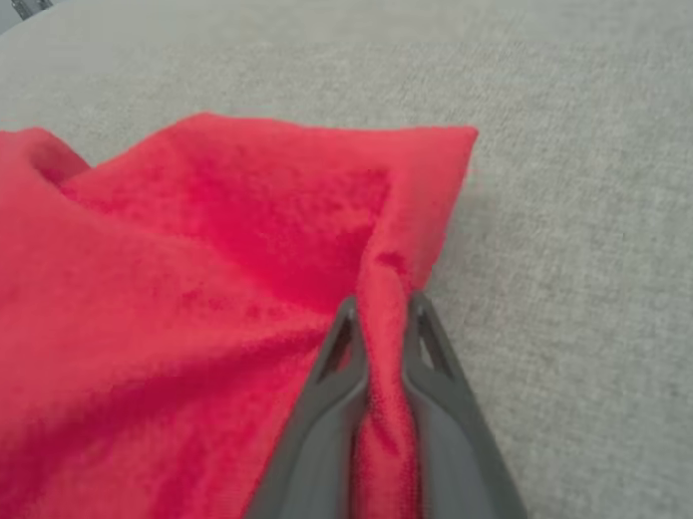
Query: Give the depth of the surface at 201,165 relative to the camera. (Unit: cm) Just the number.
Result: 14.0
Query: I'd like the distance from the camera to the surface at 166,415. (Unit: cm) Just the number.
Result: 11.0
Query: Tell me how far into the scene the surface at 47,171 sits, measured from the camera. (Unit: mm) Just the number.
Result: 166
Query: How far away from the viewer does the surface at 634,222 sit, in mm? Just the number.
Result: 123
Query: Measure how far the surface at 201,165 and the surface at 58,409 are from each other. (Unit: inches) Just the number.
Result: 2.8
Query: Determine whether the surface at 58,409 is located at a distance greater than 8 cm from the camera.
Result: Yes
